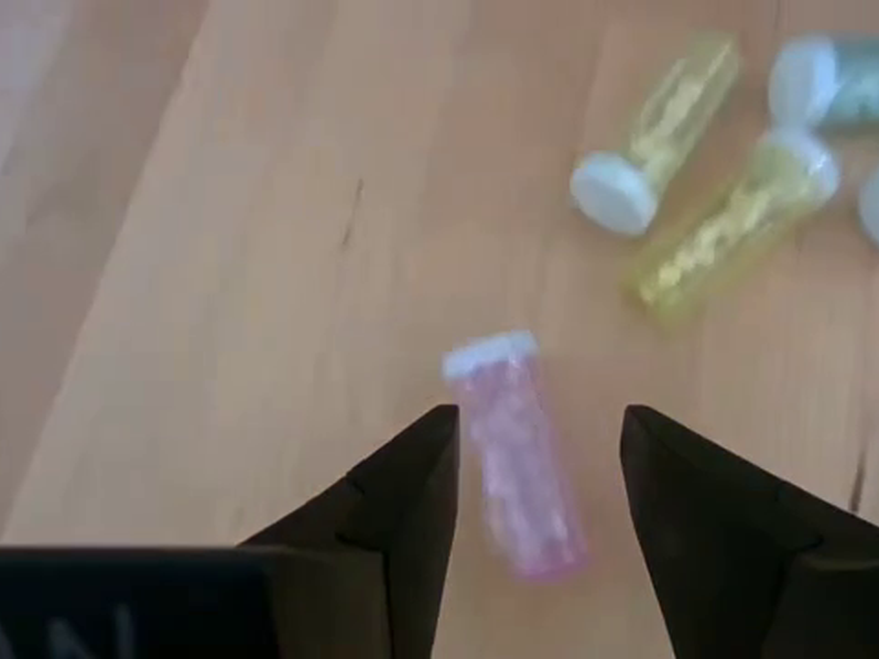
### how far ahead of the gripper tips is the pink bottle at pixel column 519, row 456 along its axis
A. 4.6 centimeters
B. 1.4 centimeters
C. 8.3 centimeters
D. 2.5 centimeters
A

